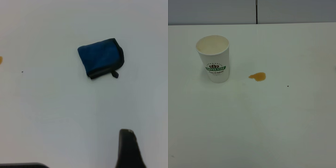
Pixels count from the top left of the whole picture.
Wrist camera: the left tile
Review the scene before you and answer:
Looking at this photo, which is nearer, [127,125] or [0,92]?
[127,125]

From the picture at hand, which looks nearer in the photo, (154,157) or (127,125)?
(154,157)

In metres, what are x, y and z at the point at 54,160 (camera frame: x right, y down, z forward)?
(-0.063, 0.162, 0.453)

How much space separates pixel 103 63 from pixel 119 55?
56 millimetres

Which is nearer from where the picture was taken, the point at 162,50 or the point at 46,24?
the point at 162,50

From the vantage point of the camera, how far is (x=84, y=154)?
45.5cm

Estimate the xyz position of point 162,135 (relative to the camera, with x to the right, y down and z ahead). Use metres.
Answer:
(0.172, 0.113, 0.468)

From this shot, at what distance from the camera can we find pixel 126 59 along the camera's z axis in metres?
0.59

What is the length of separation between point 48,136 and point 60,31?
1.090ft

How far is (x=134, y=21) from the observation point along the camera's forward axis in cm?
66.4

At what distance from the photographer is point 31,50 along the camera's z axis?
62.2 cm

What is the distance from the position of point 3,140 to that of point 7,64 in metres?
0.22

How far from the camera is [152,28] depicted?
0.64m

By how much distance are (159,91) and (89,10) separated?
14.01 inches

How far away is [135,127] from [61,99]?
7.44 inches

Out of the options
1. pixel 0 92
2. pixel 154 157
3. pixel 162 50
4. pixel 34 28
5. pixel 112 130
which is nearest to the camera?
pixel 154 157

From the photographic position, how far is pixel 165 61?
1.885ft

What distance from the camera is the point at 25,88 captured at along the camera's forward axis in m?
0.55

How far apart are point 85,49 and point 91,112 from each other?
187 mm

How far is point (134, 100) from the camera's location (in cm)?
51.8

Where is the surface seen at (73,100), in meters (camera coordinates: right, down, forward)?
(-0.025, 0.040, 0.527)

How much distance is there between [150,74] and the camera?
0.56 metres

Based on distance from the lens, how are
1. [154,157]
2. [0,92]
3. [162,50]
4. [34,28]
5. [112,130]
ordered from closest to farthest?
[154,157] < [112,130] < [0,92] < [162,50] < [34,28]
